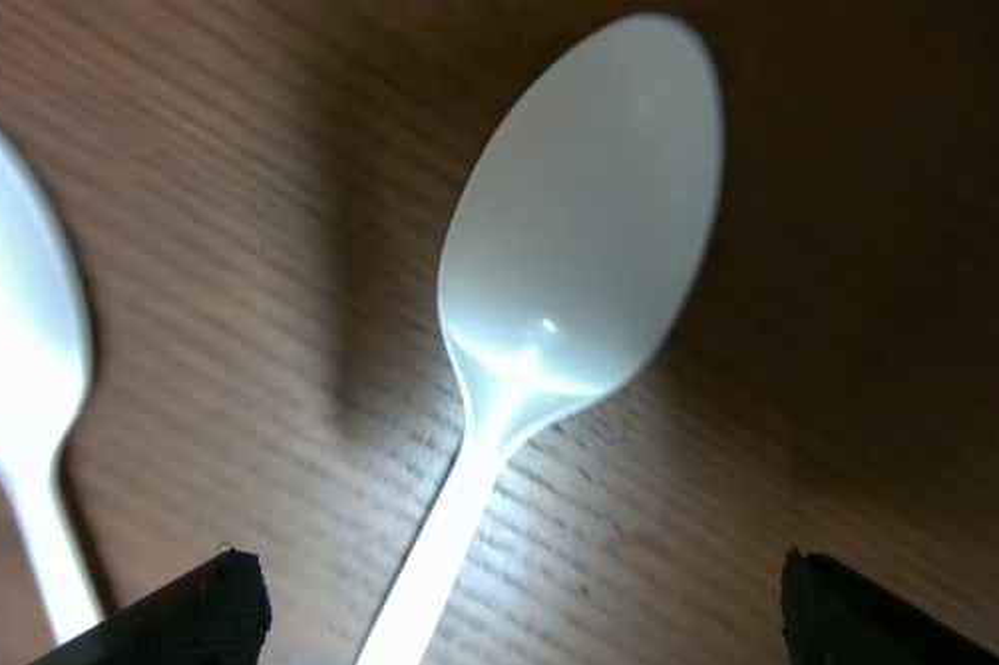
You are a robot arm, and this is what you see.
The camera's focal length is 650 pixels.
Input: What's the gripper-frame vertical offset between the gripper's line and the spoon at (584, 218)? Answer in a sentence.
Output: Moving 48 millimetres up aligns it.
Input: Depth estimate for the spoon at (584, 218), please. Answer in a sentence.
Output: It's about 98 millimetres away.
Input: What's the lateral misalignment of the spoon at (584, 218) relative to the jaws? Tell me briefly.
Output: Something like 11 millimetres to the right.
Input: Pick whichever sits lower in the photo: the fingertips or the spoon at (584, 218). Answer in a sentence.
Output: The fingertips are lower in the photo.
